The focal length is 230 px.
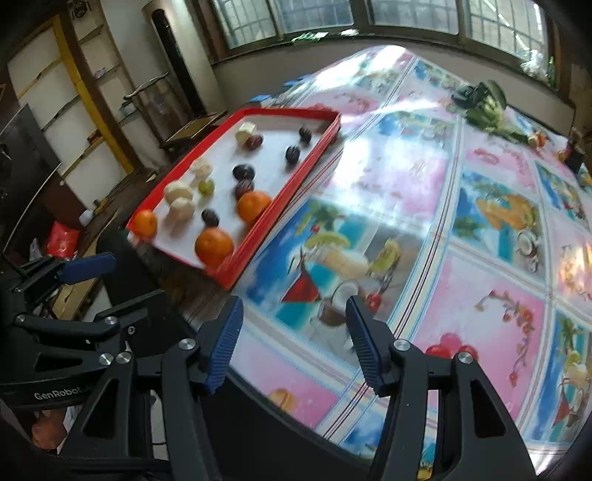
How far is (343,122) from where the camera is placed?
0.340m

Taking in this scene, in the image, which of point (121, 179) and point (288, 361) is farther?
point (121, 179)

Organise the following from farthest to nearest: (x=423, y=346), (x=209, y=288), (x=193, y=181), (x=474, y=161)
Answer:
(x=193, y=181) → (x=474, y=161) → (x=209, y=288) → (x=423, y=346)

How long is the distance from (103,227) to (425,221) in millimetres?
1797

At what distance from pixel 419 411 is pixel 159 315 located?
140 millimetres

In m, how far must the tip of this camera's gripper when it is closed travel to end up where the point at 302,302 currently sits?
0.046

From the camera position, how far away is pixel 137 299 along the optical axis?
0.346 feet

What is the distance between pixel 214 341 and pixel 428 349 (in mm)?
140

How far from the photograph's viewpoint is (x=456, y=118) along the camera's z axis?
0.980 feet

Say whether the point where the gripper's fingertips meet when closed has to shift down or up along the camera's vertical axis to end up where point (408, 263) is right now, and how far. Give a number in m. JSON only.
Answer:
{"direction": "up", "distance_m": 0.020}

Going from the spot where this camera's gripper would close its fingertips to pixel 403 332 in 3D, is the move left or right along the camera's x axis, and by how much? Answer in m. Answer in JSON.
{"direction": "right", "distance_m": 0.077}

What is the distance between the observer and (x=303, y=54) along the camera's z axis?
1142mm

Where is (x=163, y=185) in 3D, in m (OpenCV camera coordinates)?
(-0.196, -0.088, 0.295)

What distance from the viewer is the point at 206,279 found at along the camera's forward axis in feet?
0.682

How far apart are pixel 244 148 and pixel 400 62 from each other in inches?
18.21

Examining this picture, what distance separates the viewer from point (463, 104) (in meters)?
0.318

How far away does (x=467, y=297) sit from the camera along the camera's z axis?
140 mm

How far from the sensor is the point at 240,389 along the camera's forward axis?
138mm

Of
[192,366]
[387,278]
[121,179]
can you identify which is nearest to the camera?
[192,366]

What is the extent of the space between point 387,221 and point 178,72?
78.40 inches

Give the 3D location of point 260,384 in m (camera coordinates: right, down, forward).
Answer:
(-0.024, 0.102, 0.141)

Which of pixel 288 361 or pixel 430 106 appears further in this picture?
pixel 430 106

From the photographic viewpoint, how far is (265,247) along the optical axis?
0.216m

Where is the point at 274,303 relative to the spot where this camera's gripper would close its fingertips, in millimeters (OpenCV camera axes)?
(-16, 11, 49)

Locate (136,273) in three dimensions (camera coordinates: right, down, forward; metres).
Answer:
(-0.192, 0.036, 0.230)

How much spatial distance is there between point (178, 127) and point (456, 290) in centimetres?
198.5

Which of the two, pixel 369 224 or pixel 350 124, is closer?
pixel 369 224
